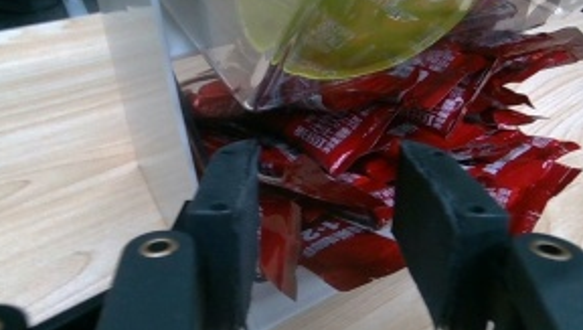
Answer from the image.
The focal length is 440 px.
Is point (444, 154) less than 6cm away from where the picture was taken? no
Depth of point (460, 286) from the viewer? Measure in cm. 7.6cm
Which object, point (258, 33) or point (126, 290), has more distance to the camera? point (258, 33)
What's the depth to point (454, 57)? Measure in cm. 12.2cm
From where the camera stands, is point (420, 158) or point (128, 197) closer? point (420, 158)
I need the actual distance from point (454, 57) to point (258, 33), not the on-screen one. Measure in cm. 6.3cm
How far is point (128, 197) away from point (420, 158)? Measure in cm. 19.1cm
